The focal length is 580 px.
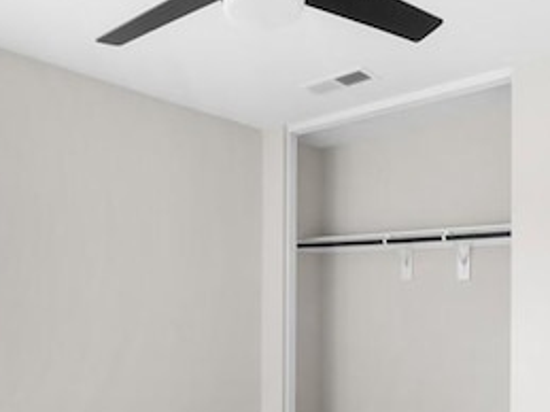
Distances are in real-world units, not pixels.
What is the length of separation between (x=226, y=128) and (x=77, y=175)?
128 cm

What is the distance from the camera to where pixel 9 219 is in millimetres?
2894

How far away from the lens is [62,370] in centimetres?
302

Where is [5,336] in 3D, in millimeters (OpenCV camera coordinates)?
(-1380, 669, 2799)

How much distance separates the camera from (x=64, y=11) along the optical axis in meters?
2.63

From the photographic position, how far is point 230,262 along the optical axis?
410 cm

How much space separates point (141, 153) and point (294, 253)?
1.36 metres

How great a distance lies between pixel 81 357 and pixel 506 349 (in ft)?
8.93

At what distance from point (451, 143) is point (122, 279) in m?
2.52

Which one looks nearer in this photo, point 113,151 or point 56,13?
point 56,13

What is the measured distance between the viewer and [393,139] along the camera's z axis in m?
4.64

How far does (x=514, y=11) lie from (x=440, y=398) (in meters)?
2.61

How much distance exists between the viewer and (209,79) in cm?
346

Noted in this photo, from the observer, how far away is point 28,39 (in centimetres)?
289

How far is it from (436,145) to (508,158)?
533mm

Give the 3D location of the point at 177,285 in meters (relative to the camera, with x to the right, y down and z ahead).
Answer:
(-0.65, 0.53, 3.70)

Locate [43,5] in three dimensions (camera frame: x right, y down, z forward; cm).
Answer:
(-100, -84, 257)

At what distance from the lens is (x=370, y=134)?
4.71 metres

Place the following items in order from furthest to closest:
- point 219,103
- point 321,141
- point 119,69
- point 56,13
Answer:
point 321,141
point 219,103
point 119,69
point 56,13

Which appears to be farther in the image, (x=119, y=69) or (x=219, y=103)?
(x=219, y=103)

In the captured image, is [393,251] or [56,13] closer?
[56,13]

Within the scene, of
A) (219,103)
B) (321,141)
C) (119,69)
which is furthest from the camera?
(321,141)

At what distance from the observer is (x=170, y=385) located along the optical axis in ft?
11.7
